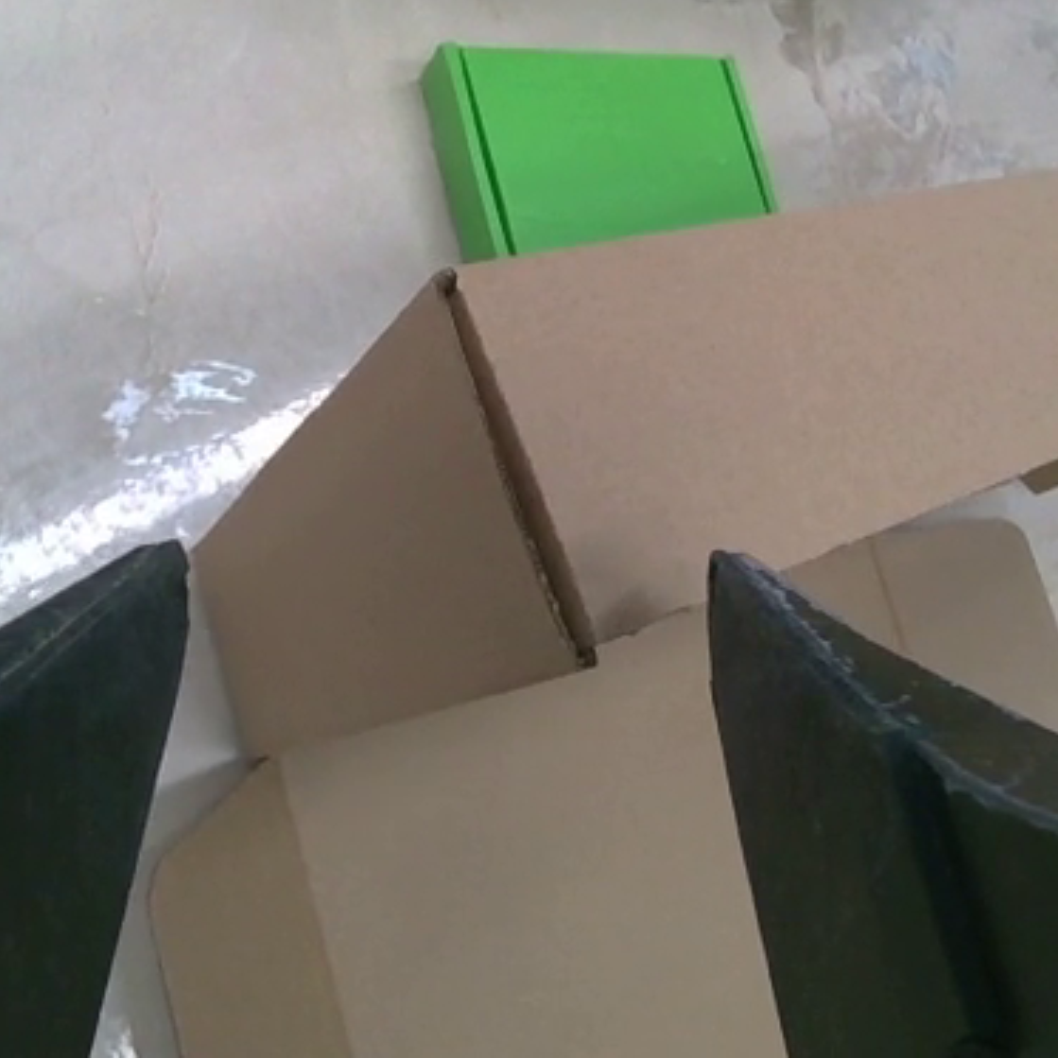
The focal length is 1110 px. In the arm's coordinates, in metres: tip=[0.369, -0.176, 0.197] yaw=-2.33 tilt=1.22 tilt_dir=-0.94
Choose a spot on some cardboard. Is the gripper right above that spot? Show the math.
Cardboard: pixel (514, 492)
Spot straight below the gripper: (176, 672)
Gap right in the image ≈ 0.015 m
Gap up in the image ≈ 0.014 m
Image right, in the arm's axes = (cos(yaw), sin(yaw)) = (cos(-2.33), sin(-2.33)) = (-0.688, -0.725)
Image up, in the arm's axes = (-sin(yaw), cos(yaw)) = (0.725, -0.688)
Move = gap right × image right + gap up × image up = 0.015 × (-0.688, -0.725) + 0.014 × (0.725, -0.688) = (0.000, -0.021) m
Target = tip + move = (0.369, -0.176) + (0.000, -0.021) = (0.369, -0.197) m
Length of the move = √(0.000² + (-0.021)²) = 0.021 m
Lined up (within 0.02 m)? 0.021 ≥ 0.02, so no
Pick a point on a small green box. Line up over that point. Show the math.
Small green box: pixel (563, 148)
Spot straight below the gripper: (176, 672)
Gap right in the image ≈ 0.110 m
Gap up in the image ≈ 0.179 m
Image right, in the arm's axes = (cos(yaw), sin(yaw)) = (cos(-2.33), sin(-2.33)) = (-0.688, -0.725)
Image up, in the arm's axes = (-sin(yaw), cos(yaw)) = (0.725, -0.688)
Move = gap right × image right + gap up × image up = 0.110 × (-0.688, -0.725) + 0.179 × (0.725, -0.688) = (0.054, -0.203) m
Target = tip + move = (0.369, -0.176) + (0.054, -0.203) = (0.423, -0.379) m
Length of the move = √(0.054² + (-0.203)²) = 0.210 m
Lined up to begin with (within 0.02 m)? 0.210 ≥ 0.02, so no
